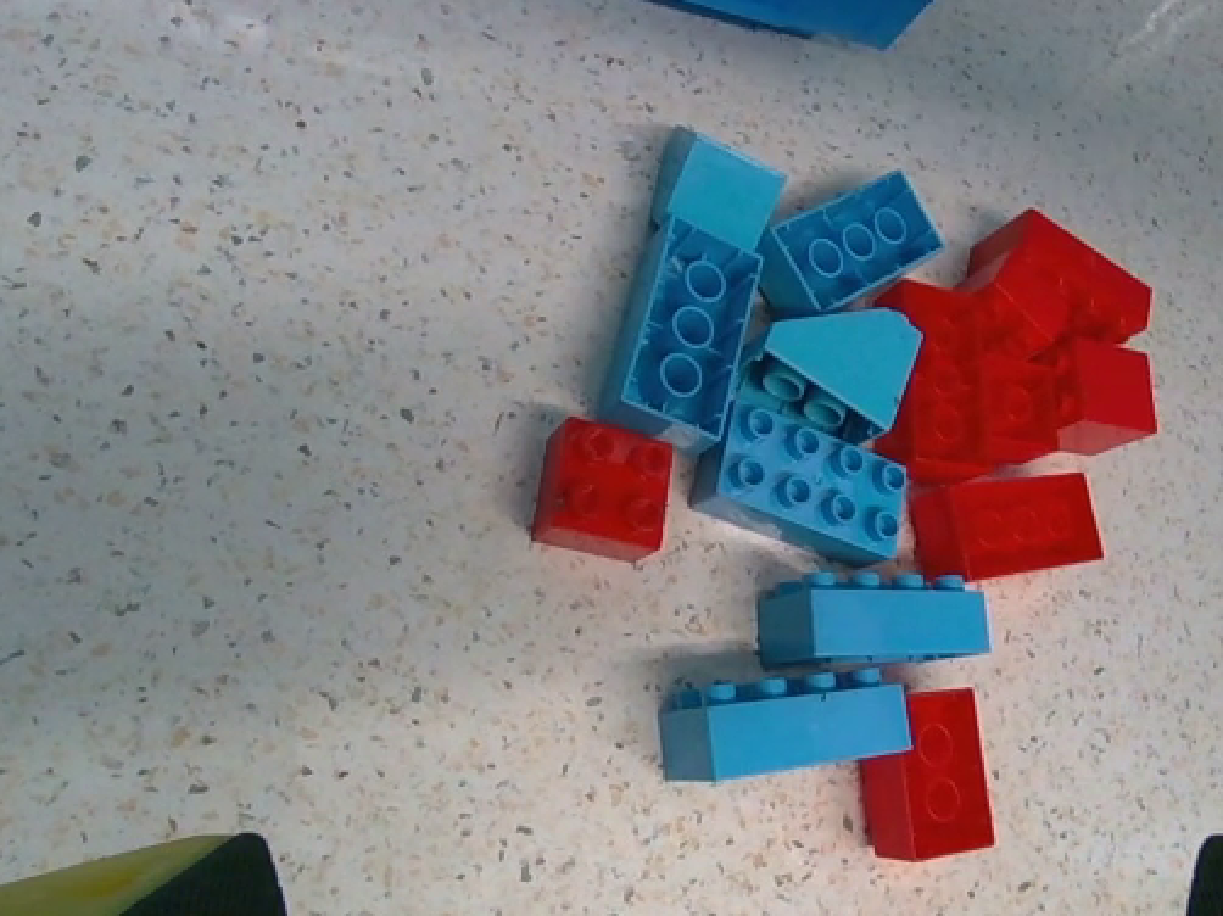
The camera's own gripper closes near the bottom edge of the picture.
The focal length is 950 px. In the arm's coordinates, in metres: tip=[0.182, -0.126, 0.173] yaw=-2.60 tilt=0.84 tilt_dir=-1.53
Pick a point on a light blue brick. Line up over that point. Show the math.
Light blue brick: pixel (814, 620)
Spot straight below the gripper: (423, 816)
Offset right in the picture ~ 0.096 m
Offset up in the picture ~ 0.053 m
Picture right, in the arm's axes = (cos(yaw), sin(yaw)) = (cos(-2.60), sin(-2.60)) = (-0.857, -0.516)
Picture up, in the arm's axes = (-sin(yaw), cos(yaw)) = (0.516, -0.857)
Move = offset right * picture right + offset up * picture up = 0.096 * (-0.857, -0.516) + 0.053 * (0.516, -0.857) = (-0.055, -0.095) m
Target = tip + move = (0.182, -0.126) + (-0.055, -0.095) = (0.127, -0.221) m
Length of the move = sqrt((-0.055)**2 + (-0.095)**2) = 0.110 m
Lined up already (within 0.02 m)? 0.110 >= 0.02, so no
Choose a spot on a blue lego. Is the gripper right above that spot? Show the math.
Blue lego: pixel (773, 724)
Spot straight below the gripper: (423, 816)
Offset right in the picture ~ 0.082 m
Offset up in the picture ~ 0.024 m
Picture right, in the arm's axes = (cos(yaw), sin(yaw)) = (cos(-2.60), sin(-2.60)) = (-0.857, -0.516)
Picture up, in the arm's axes = (-sin(yaw), cos(yaw)) = (0.516, -0.857)
Move = offset right * picture right + offset up * picture up = 0.082 * (-0.857, -0.516) + 0.024 * (0.516, -0.857) = (-0.058, -0.063) m
Target = tip + move = (0.182, -0.126) + (-0.058, -0.063) = (0.124, -0.189) m
Length of the move = sqrt((-0.058)**2 + (-0.063)**2) = 0.086 m
Lined up (within 0.02 m)? 0.086 >= 0.02, so no
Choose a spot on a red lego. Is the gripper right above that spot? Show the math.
Red lego: pixel (605, 473)
Spot straight below the gripper: (423, 816)
Offset right in the picture ~ 0.037 m
Offset up in the picture ~ 0.089 m
Picture right, in the arm's axes = (cos(yaw), sin(yaw)) = (cos(-2.60), sin(-2.60)) = (-0.857, -0.516)
Picture up, in the arm's axes = (-sin(yaw), cos(yaw)) = (0.516, -0.857)
Move = offset right * picture right + offset up * picture up = 0.037 * (-0.857, -0.516) + 0.089 * (0.516, -0.857) = (0.014, -0.095) m
Target = tip + move = (0.182, -0.126) + (0.014, -0.095) = (0.196, -0.221) m
Length of the move = sqrt(0.014**2 + (-0.095)**2) = 0.096 m
Lined up (within 0.02 m)? 0.096 >= 0.02, so no
